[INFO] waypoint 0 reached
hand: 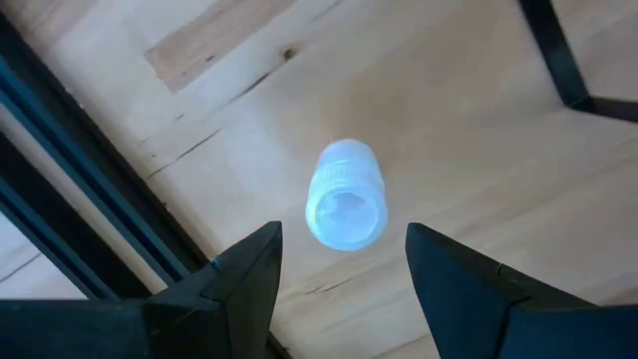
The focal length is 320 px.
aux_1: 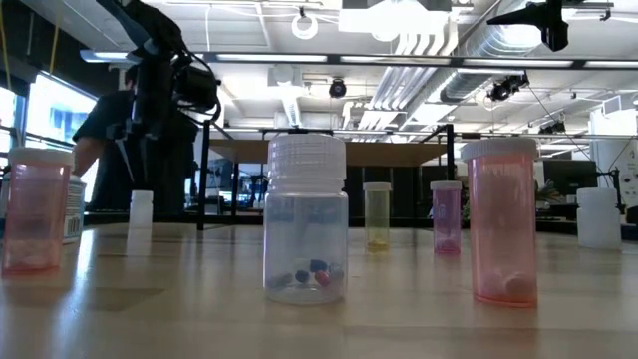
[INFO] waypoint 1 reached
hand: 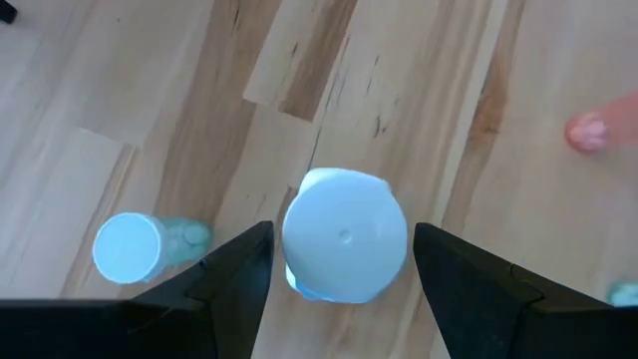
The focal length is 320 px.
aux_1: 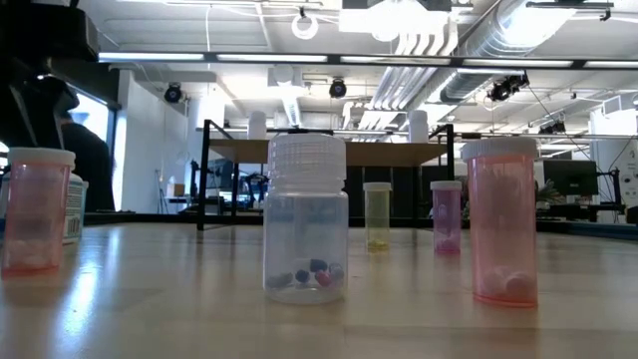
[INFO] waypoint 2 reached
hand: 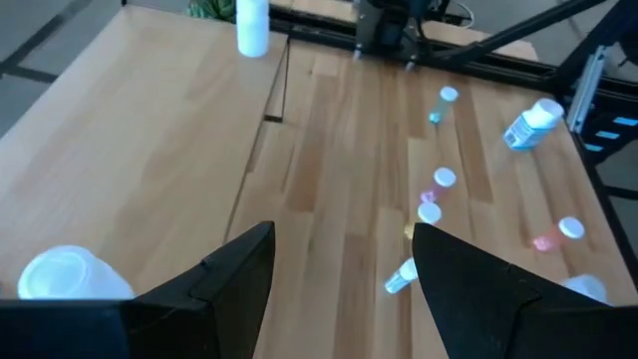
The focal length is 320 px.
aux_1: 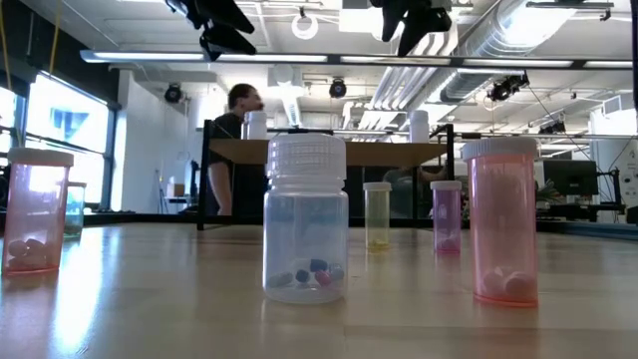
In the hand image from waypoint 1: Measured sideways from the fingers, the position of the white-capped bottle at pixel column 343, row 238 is 0.4 cm to the left.
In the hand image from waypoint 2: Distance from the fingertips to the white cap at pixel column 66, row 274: 14.3 cm.
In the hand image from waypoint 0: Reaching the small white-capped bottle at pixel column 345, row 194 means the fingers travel 0.1 cm to the left, 0.9 cm up and 1.8 cm forward.
